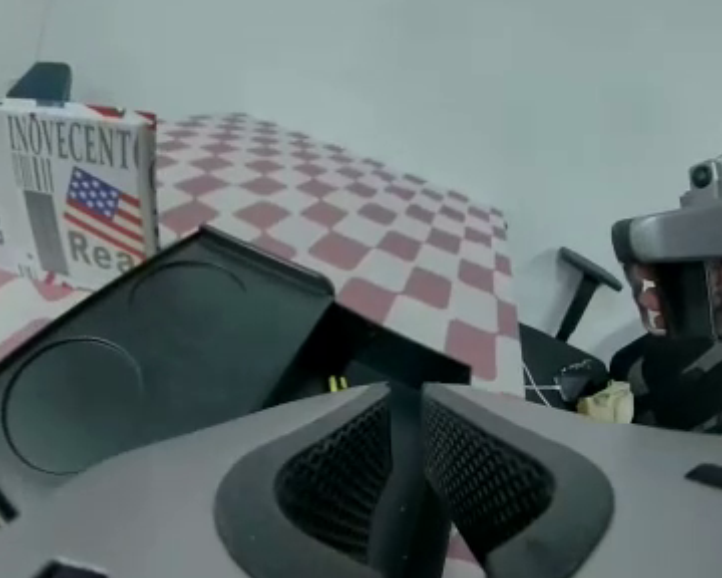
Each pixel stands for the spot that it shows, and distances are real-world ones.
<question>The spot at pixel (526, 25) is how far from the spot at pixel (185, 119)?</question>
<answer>A straight line from the spot at pixel (185, 119) to the spot at pixel (526, 25) would be 101.6 cm long.</answer>
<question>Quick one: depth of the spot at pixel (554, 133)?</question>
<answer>The camera sees the spot at pixel (554, 133) at a depth of 64.8 cm.</answer>
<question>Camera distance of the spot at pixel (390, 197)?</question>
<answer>Relative to the camera, the spot at pixel (390, 197) sits at a depth of 66.3 cm.</answer>
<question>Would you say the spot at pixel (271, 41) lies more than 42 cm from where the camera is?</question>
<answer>yes</answer>
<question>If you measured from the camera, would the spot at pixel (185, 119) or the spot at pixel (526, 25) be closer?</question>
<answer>Looking at the spot at pixel (185, 119) and the spot at pixel (526, 25), the camera sits closer to the spot at pixel (526, 25).</answer>
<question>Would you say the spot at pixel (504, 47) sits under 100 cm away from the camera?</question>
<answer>yes</answer>
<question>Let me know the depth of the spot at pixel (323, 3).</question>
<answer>The camera depth at the spot at pixel (323, 3) is 68.0 cm.</answer>
